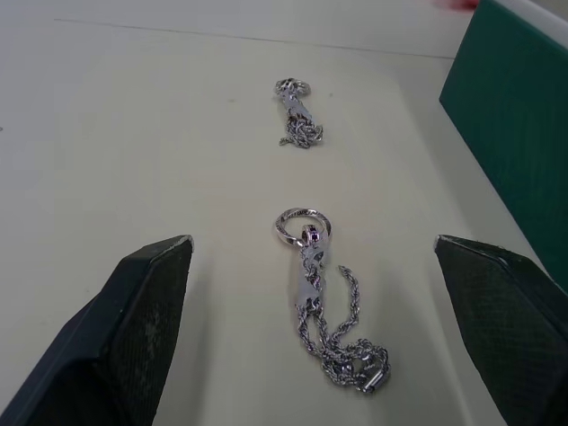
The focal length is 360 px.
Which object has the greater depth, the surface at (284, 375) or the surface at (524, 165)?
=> surface at (524, 165)
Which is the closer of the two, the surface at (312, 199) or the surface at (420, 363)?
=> surface at (420, 363)
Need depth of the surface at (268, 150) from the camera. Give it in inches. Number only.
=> 6.7
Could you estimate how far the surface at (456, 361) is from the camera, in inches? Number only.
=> 4.0
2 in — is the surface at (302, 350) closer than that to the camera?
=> Nope
